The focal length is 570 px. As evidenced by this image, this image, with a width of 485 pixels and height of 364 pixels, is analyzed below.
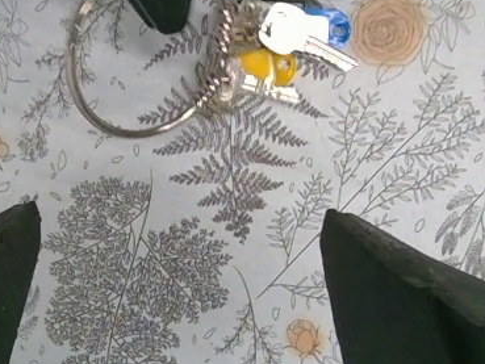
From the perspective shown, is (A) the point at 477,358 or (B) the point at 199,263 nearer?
(A) the point at 477,358

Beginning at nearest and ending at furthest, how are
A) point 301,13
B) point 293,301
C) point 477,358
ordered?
1. point 477,358
2. point 301,13
3. point 293,301

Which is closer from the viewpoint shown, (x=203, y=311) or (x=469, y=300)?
(x=469, y=300)

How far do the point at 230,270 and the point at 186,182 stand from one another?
5.5cm

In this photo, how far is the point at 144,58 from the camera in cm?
30.5

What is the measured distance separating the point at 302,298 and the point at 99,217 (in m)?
0.123

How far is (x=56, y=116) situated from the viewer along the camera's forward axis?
0.309 metres

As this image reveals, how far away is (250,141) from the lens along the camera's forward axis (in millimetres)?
311

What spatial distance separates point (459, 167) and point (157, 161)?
0.533 feet

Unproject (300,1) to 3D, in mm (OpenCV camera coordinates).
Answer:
(30, -96, 301)

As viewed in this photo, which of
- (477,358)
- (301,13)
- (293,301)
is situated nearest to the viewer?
(477,358)

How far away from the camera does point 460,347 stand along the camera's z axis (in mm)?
80

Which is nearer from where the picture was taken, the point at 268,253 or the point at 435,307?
the point at 435,307

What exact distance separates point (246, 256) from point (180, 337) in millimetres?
60

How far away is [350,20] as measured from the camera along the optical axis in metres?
0.303

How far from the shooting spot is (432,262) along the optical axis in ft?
0.361

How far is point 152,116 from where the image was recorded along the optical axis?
1.015ft

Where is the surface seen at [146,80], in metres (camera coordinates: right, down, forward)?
(-0.054, -0.056, 0.307)

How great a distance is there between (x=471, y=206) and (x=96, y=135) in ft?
0.679

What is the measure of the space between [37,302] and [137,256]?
6.6 centimetres

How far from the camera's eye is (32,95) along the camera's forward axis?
307mm

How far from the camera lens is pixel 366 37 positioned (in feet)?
0.999

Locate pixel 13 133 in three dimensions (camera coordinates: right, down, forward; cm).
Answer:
(-13.1, -2.8, 31.0)
